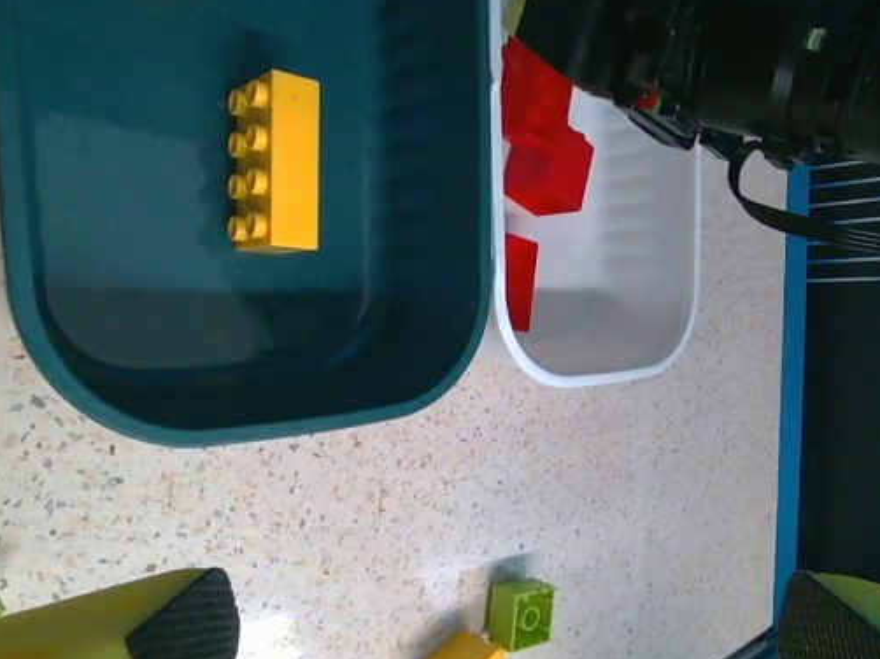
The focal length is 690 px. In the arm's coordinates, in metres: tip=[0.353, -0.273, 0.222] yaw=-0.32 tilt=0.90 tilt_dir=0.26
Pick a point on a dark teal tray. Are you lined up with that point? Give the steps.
Dark teal tray: pixel (188, 340)
Where the gripper would land if lowered straight down: (85, 441)
Offset right in the picture ≈ 0.034 m
Offset up in the picture ≈ 0.035 m
Picture right, in the arm's axes = (cos(yaw), sin(yaw)) = (cos(-0.32), sin(-0.32)) = (0.949, -0.315)
Picture up, in the arm's axes = (-sin(yaw), cos(yaw)) = (0.315, 0.949)
Move = offset right * picture right + offset up * picture up = 0.034 * (0.949, -0.315) + 0.035 * (0.315, 0.949) = (0.043, 0.023) m
Goal = tip + move = (0.353, -0.273) + (0.043, 0.023) = (0.396, -0.250) m
Distance to move = sqrt(0.043^2 + 0.023^2) = 0.049 m
Lined up (within 0.02 m)? 0.049 >= 0.02, so no
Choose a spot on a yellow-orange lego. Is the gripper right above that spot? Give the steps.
Yellow-orange lego: pixel (274, 142)
Where the gripper would land if lowered straight down: (85, 441)
Offset right in the picture ≈ 0.052 m
Offset up in the picture ≈ 0.108 m
Picture right, in the arm's axes = (cos(yaw), sin(yaw)) = (cos(-0.32), sin(-0.32)) = (0.949, -0.315)
Picture up, in the arm's axes = (-sin(yaw), cos(yaw)) = (0.315, 0.949)
Move = offset right * picture right + offset up * picture up = 0.052 * (0.949, -0.315) + 0.108 * (0.315, 0.949) = (0.083, 0.086) m
Goal = tip + move = (0.353, -0.273) + (0.083, 0.086) = (0.436, -0.187) m
Distance to move = sqrt(0.083^2 + 0.086^2) = 0.120 m
Lined up (within 0.02 m)? 0.120 >= 0.02, so no
